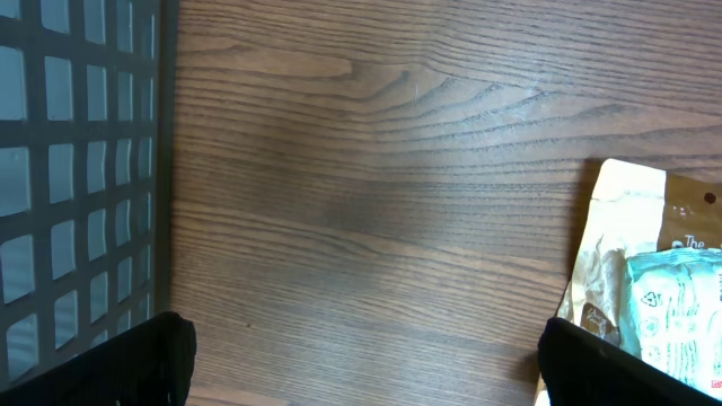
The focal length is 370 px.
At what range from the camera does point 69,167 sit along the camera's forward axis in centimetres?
16.7

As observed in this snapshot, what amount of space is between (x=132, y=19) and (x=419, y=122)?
0.604 ft

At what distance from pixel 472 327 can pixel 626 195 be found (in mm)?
144

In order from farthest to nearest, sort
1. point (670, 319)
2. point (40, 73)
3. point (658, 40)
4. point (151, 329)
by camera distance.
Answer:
point (658, 40) > point (670, 319) > point (40, 73) > point (151, 329)

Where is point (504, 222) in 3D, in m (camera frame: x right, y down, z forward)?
(0.106, 0.013, 0.271)

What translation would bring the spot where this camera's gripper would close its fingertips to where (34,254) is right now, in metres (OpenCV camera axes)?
(-0.139, -0.013, 0.059)

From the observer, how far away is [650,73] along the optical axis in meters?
0.24

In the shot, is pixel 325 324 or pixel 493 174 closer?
pixel 493 174

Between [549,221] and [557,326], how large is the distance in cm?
20.2

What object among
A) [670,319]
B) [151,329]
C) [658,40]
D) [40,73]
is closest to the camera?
[151,329]

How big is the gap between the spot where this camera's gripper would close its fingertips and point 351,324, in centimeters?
21.4

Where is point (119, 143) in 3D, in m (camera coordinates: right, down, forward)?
(-0.136, -0.034, 0.202)

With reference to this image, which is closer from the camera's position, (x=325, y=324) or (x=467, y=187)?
(x=467, y=187)

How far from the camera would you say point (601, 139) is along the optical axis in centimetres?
25.3

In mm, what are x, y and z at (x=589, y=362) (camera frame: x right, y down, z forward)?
(47, 33, 75)

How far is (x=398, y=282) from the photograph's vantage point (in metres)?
0.29

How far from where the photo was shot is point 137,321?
0.805ft

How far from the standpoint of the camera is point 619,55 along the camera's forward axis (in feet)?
0.79

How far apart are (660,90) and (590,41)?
0.06 m

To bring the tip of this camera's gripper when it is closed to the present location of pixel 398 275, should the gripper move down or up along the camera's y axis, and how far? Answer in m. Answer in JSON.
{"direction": "down", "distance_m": 0.022}

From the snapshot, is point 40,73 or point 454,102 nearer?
point 40,73

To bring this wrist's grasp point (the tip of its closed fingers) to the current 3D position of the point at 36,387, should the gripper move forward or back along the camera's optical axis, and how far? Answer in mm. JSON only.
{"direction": "back", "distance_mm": 37}

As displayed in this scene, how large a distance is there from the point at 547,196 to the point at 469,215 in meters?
0.06

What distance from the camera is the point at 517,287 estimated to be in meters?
0.28

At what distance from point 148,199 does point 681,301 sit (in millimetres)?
339

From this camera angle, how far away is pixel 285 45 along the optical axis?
26.0 centimetres

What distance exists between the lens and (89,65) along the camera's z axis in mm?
173
